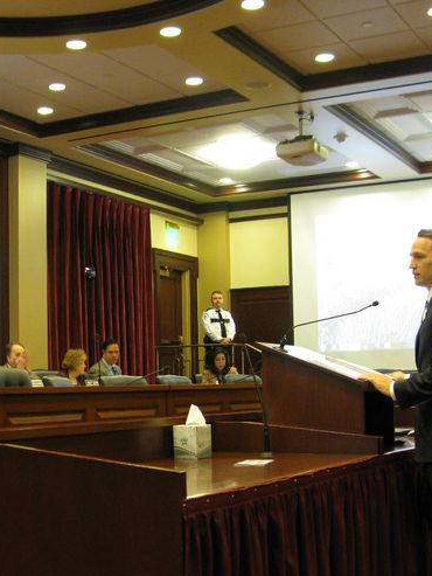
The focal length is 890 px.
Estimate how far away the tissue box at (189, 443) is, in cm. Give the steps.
Opposite edges: (173, 441), (212, 441)
Physical size ~ 14.0 cm
Size in the image = 212 - 173 = 39 px
Depth = focal length * physical size / size in the image = 890 * 14.0 / 39 = 319.5 cm
